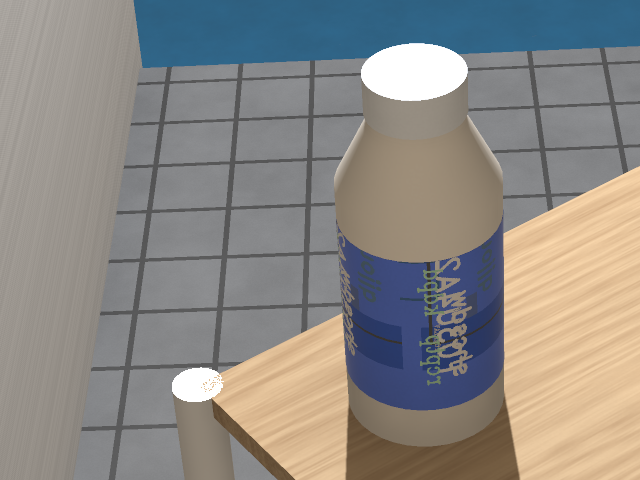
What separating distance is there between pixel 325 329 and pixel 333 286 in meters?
0.516

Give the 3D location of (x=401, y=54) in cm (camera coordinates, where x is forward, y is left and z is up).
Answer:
(56.2, -2.3, 5.3)

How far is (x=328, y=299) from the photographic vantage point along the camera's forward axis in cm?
116.2

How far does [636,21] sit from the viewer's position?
9.242ft

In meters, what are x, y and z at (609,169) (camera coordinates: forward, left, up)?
(1.250, -0.183, 0.045)

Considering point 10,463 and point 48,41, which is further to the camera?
point 48,41

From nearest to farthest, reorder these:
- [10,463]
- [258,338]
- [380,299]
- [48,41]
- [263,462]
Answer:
[380,299], [263,462], [10,463], [48,41], [258,338]

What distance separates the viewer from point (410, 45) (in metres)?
0.566

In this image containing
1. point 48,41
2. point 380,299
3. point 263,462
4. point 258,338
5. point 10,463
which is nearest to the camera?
point 380,299

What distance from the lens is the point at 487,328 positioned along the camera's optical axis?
0.590 meters

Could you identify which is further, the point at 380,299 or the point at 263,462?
the point at 263,462

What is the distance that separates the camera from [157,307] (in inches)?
45.89

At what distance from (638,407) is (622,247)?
0.082 m

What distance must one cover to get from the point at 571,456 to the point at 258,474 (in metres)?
0.464

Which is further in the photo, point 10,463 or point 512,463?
point 10,463

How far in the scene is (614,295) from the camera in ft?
2.168

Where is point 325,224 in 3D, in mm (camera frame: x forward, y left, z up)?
(1221, -3, 10)

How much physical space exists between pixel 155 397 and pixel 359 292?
0.535 meters

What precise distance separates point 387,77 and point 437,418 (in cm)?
11.2

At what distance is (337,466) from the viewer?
0.603 m

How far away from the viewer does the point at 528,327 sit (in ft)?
2.133

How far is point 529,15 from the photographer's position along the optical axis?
112.12 inches

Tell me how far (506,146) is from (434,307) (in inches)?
28.03
